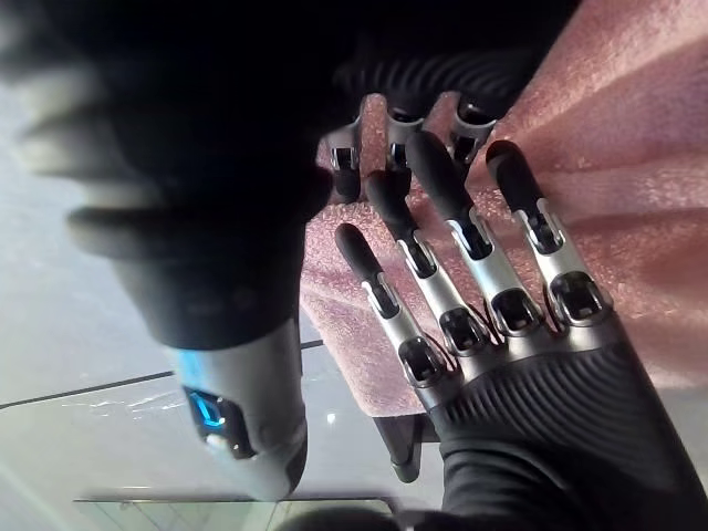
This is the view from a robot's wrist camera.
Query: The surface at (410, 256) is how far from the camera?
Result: about 15.3 centimetres
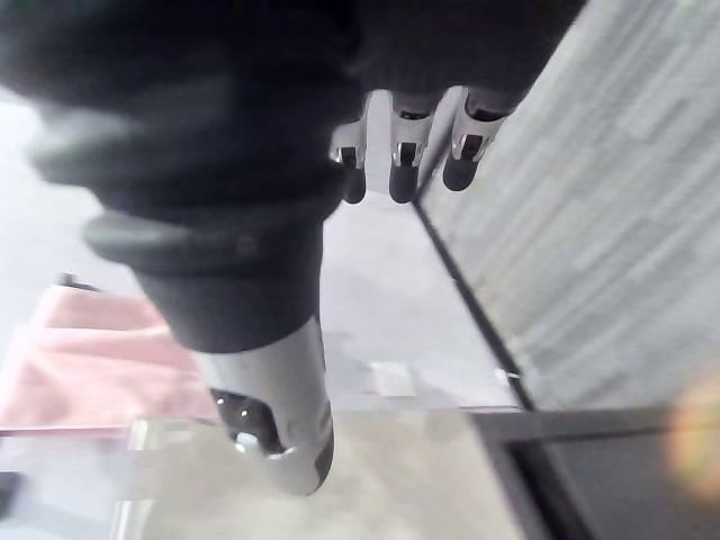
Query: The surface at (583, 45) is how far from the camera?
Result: about 84.8 centimetres
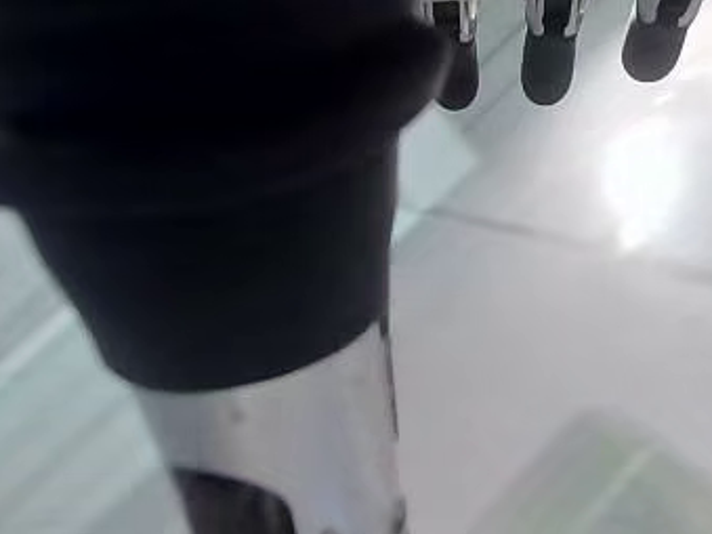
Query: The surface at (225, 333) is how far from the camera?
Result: about 5.8 centimetres
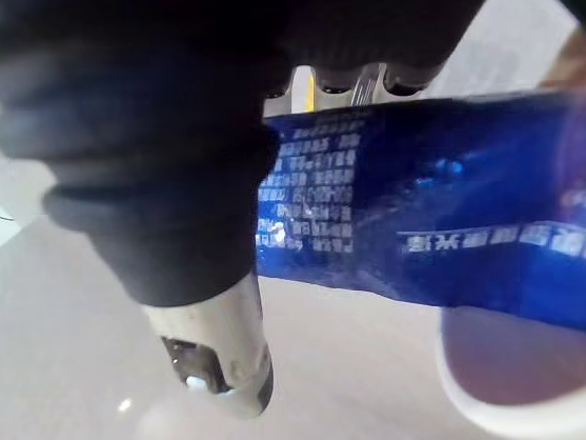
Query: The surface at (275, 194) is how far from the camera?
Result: about 10.0 centimetres
